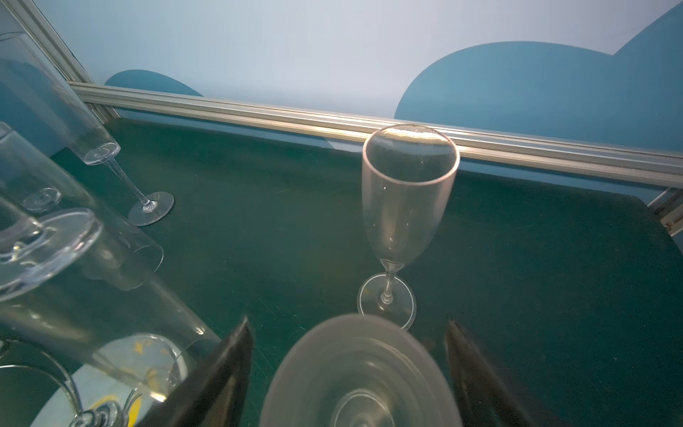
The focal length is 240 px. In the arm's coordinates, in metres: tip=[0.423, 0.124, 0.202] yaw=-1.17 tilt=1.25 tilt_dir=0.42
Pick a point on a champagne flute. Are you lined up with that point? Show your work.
Champagne flute: at (406, 203)
Spot straight below the gripper: (340, 331)
Gap right in the image ≈ 0.037 m
Gap up in the image ≈ 0.059 m
Image right, in the arm's axes = (cos(yaw), sin(yaw)) = (cos(-1.17), sin(-1.17)) = (0.390, -0.921)
Image up, in the arm's axes = (-sin(yaw), cos(yaw)) = (0.921, 0.390)
Move = gap right · image right + gap up · image up = 0.037 · (0.390, -0.921) + 0.059 · (0.921, 0.390) = (0.069, -0.011) m
Goal = tip + move = (0.423, 0.124) + (0.069, -0.011) = (0.492, 0.113) m
Length of the move = √(0.069² + (-0.011)²) = 0.070 m
Lined up (within 0.02 m)? 0.070 ≥ 0.02, so no
